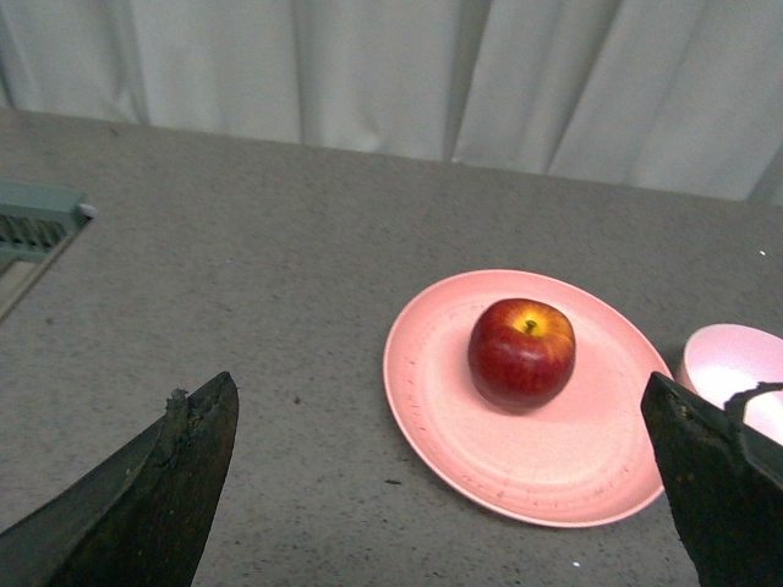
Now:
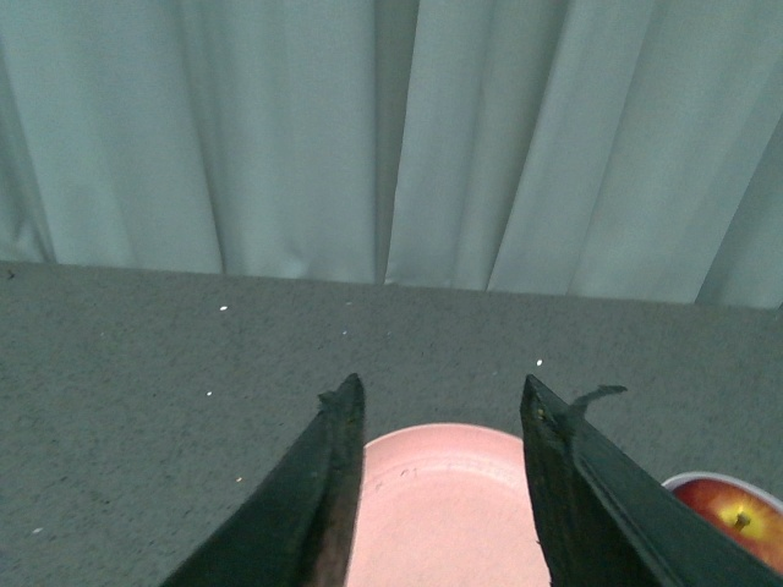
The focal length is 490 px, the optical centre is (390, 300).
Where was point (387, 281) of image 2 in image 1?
[453, 160]
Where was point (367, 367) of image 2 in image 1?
[438, 228]
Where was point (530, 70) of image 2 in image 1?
out of view
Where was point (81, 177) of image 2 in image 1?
[179, 39]
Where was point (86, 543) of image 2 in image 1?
[218, 336]
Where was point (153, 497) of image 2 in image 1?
[265, 309]
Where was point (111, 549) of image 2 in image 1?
[238, 341]
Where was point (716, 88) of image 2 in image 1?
out of view
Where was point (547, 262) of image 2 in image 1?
[608, 149]
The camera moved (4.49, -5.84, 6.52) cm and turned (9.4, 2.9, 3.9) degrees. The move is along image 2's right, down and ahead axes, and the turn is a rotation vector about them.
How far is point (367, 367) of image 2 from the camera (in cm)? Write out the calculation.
Match in image 1: (438, 228)
Lens distortion: small
With the camera's turn undone = (438, 228) rotated by (-9.4, -2.9, -3.9) degrees = (410, 307)
Shift in y = 307 - 367 = -60 px
Pixels from centre = 307 - 300 = 7 px
Depth = (focal length × move down - pixels from centre × move ahead) / shift = (490 × (-5.84) - 7 × 6.52) / (-60) = (-2861.6 - 45.64) / (-60) = -2907.24 / (-60) = 48.5 cm
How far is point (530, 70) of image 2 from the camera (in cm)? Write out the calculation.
Match in image 1: out of view, so can't triangulate
Estimated depth ≈ 46.4 cm
